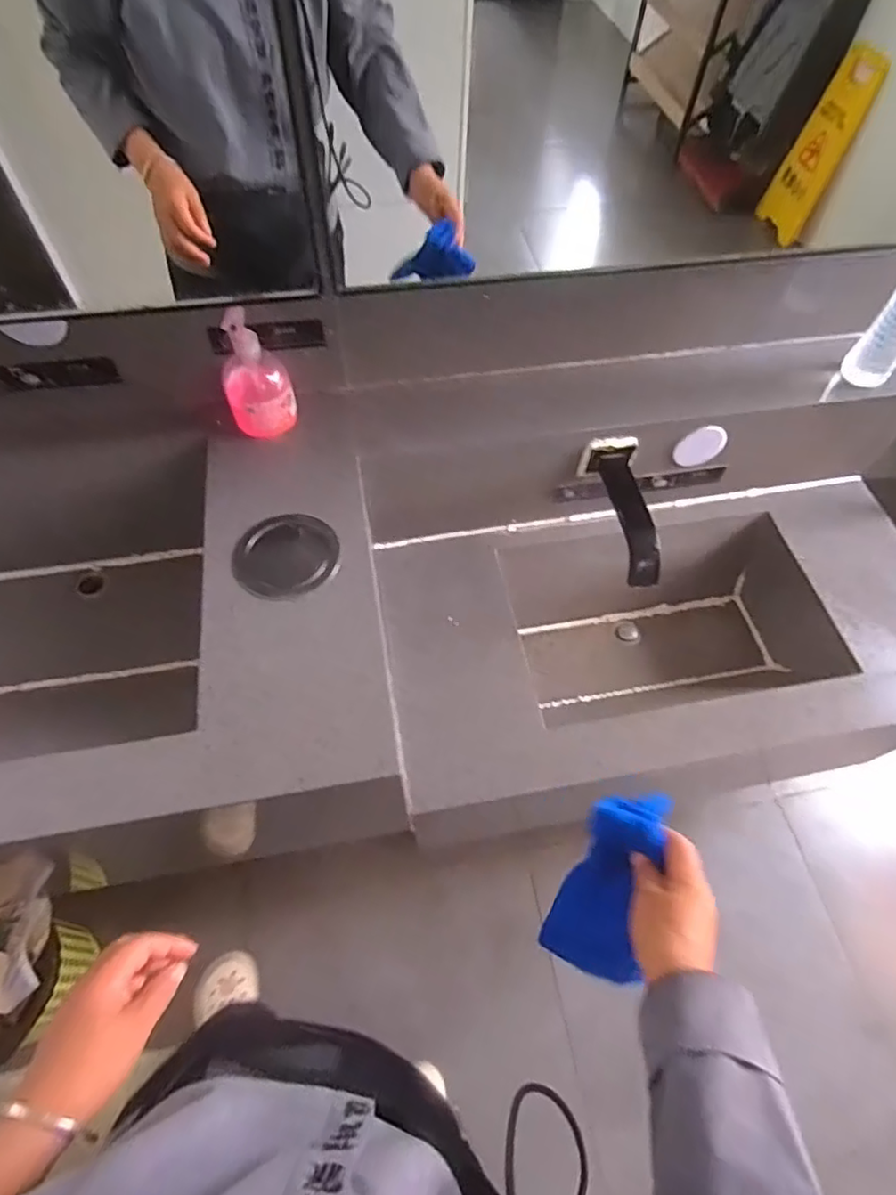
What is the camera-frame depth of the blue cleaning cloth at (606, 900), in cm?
54.4
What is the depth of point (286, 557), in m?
0.723
